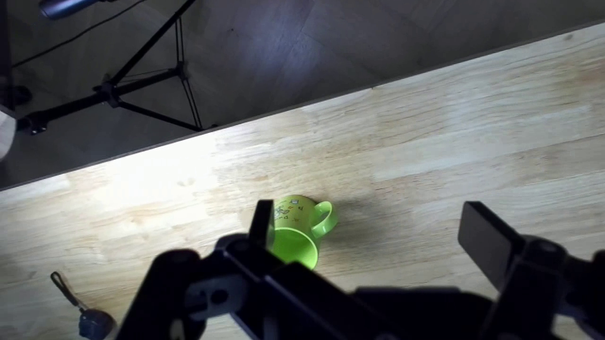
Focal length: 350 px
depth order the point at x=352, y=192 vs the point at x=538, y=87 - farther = point at x=352, y=192
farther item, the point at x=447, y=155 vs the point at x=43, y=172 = point at x=43, y=172
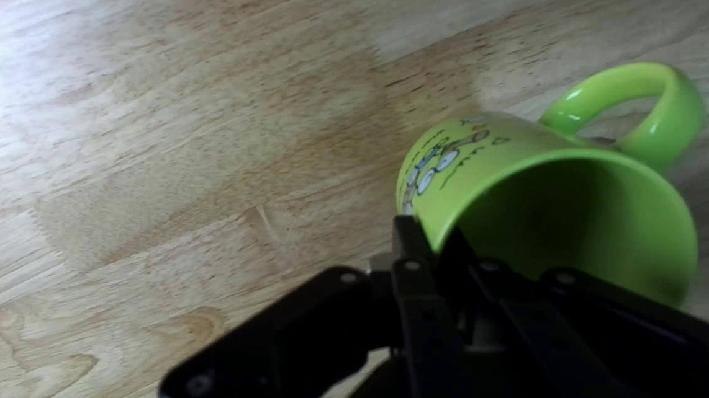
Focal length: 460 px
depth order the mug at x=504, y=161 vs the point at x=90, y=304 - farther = point at x=90, y=304
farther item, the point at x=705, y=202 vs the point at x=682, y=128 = point at x=705, y=202
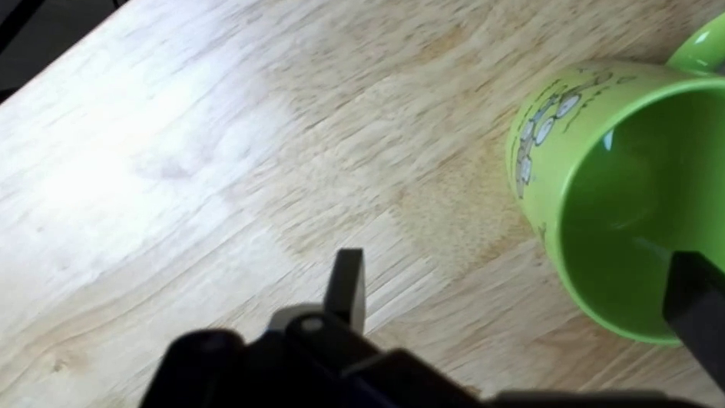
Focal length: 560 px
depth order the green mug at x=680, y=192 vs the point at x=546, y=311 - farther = point at x=546, y=311
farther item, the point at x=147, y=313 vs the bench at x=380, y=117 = point at x=147, y=313
